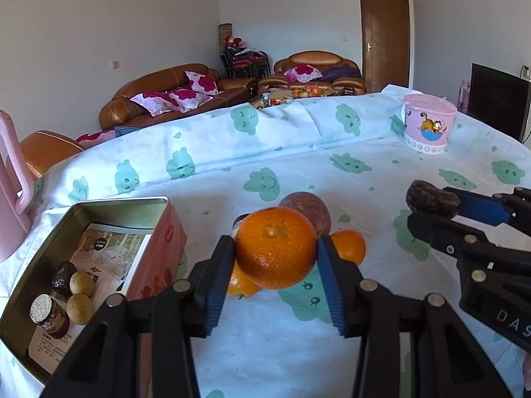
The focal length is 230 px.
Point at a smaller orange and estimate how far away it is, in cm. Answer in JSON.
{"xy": [348, 245], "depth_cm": 16.1}
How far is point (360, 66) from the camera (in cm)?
353.7
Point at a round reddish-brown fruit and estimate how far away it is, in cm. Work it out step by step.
Position in the image: (312, 211)
Opposite edges: (289, 194), (331, 225)
Size in the image = √((331 - 289)² + (225 - 194)²) = 52 px
Physical size ≈ 4.2 cm
Depth = focal length · physical size / size in the image = 230 · 4.2 / 52 = 18.6 cm
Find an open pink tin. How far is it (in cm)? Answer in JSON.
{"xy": [160, 249], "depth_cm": 16.3}
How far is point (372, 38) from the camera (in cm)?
321.5
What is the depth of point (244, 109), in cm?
37.0
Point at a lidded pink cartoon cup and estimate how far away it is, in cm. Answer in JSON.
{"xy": [428, 127], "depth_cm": 30.8}
